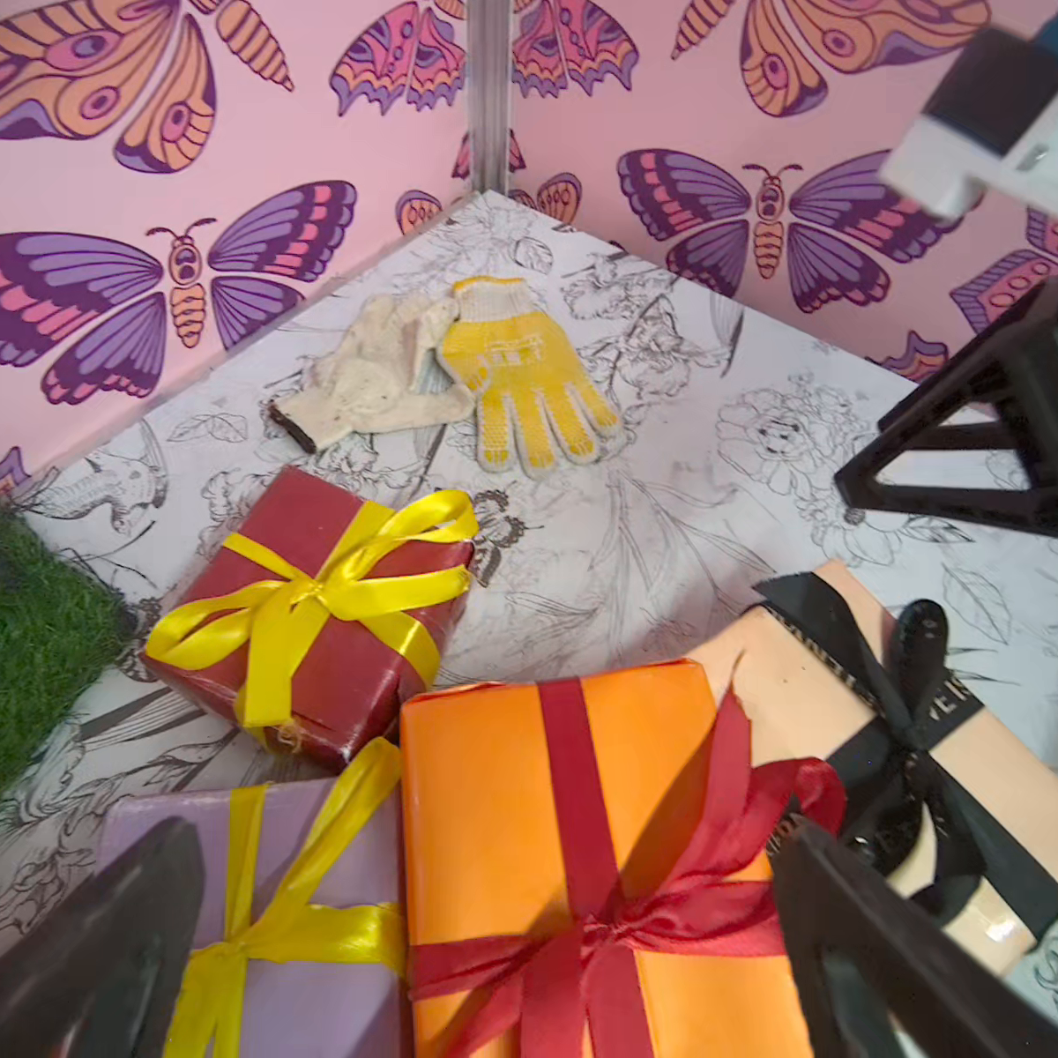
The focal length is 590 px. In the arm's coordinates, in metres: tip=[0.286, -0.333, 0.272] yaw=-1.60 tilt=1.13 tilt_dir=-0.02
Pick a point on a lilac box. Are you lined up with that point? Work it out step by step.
Lilac box: pixel (316, 1008)
Where the gripper would land if lowered vertically: (493, 942)
Error right in the image ≈ -0.068 m
Error up in the image ≈ -0.018 m
Image right, in the arm's axes = (cos(yaw), sin(yaw)) = (cos(-1.60), sin(-1.60)) = (-0.029, -1.000)
Image up, in the arm's axes = (-sin(yaw), cos(yaw)) = (1.000, -0.029)
Move = error right × image right + error up × image up = -0.068 × (-0.029, -1.000) + (-0.018) × (1.000, -0.029) = (-0.016, 0.069) m
Target = tip + move = (0.286, -0.333) + (-0.016, 0.069) = (0.270, -0.264) m
Distance to move = √((-0.016)² + 0.069²) = 0.071 m
Lined up (within 0.02 m)? 0.071 ≥ 0.02, so no
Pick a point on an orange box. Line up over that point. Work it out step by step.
Orange box: pixel (487, 861)
Where the gripper would land if lowered vertically: (493, 942)
Error right in the image ≈ -0.003 m
Error up in the image ≈ 0.024 m
Image right, in the arm's axes = (cos(yaw), sin(yaw)) = (cos(-1.60), sin(-1.60)) = (-0.029, -1.000)
Image up, in the arm's axes = (-sin(yaw), cos(yaw)) = (1.000, -0.029)
Move = error right × image right + error up × image up = -0.003 × (-0.029, -1.000) + 0.024 × (1.000, -0.029) = (0.024, 0.002) m
Target = tip + move = (0.286, -0.333) + (0.024, 0.002) = (0.310, -0.331) m
Distance to move = √(0.024² + 0.002²) = 0.024 m
Lined up before moving (within 0.02 m)? 0.024 ≥ 0.02, so no
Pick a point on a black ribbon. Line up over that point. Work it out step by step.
Black ribbon: pixel (921, 703)
Where the gripper would land if lowered vertically: (493, 942)
Error right in the image ≈ 0.217 m
Error up in the image ≈ 0.096 m
Image right, in the arm's axes = (cos(yaw), sin(yaw)) = (cos(-1.60), sin(-1.60)) = (-0.029, -1.000)
Image up, in the arm's axes = (-sin(yaw), cos(yaw)) = (1.000, -0.029)
Move = error right × image right + error up × image up = 0.217 × (-0.029, -1.000) + 0.096 × (1.000, -0.029) = (0.090, -0.220) m
Target = tip + move = (0.286, -0.333) + (0.090, -0.220) = (0.376, -0.553) m
Distance to move = √(0.090² + (-0.220)²) = 0.238 m
Lined up before moving (within 0.02 m)? 0.238 ≥ 0.02, so no
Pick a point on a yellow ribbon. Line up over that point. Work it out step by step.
Yellow ribbon: pixel (269, 614)
Where the gripper would land if lowered vertically: (493, 942)
Error right in the image ≈ -0.120 m
Error up in the image ≈ 0.138 m
Image right, in the arm's axes = (cos(yaw), sin(yaw)) = (cos(-1.60), sin(-1.60)) = (-0.029, -1.000)
Image up, in the arm's axes = (-sin(yaw), cos(yaw)) = (1.000, -0.029)
Move = error right × image right + error up × image up = -0.120 × (-0.029, -1.000) + 0.138 × (1.000, -0.029) = (0.141, 0.116) m
Target = tip + move = (0.286, -0.333) + (0.141, 0.116) = (0.427, -0.217) m
Distance to move = √(0.141² + 0.116²) = 0.183 m
Lined up before moving (within 0.02 m)? 0.183 ≥ 0.02, so no
